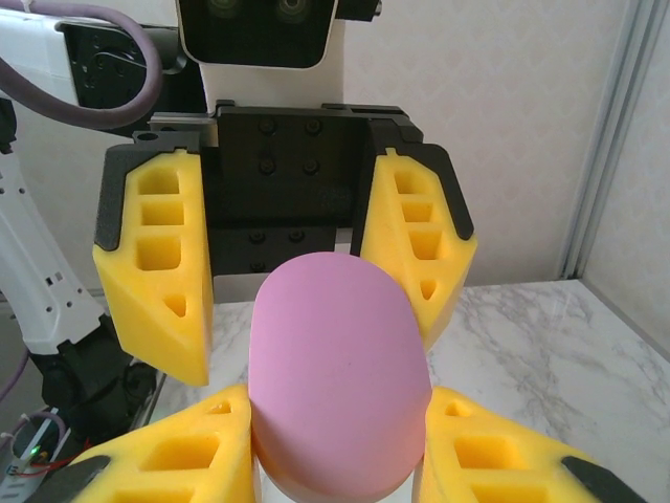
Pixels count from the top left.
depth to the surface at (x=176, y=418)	7.5 cm
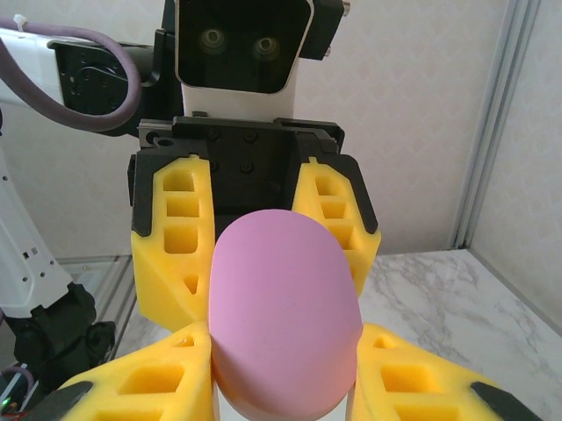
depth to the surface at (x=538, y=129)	60.4 cm
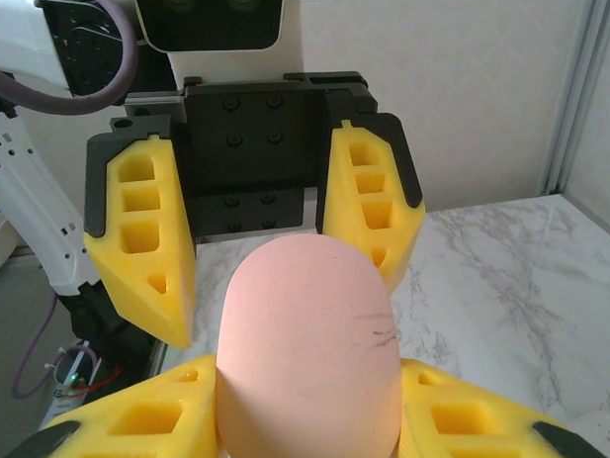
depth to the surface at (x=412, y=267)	61.7 cm
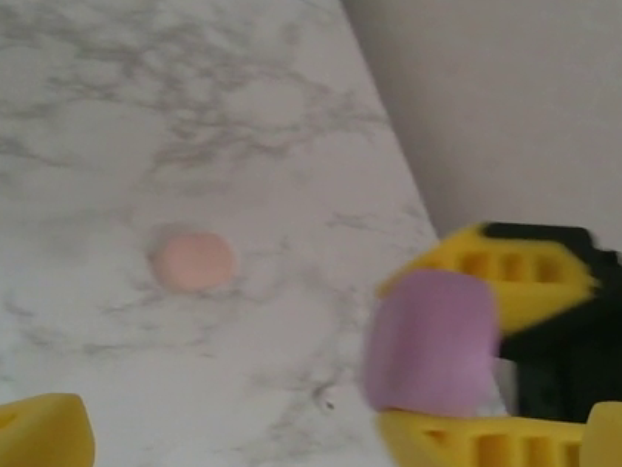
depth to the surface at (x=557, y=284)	17.6 cm
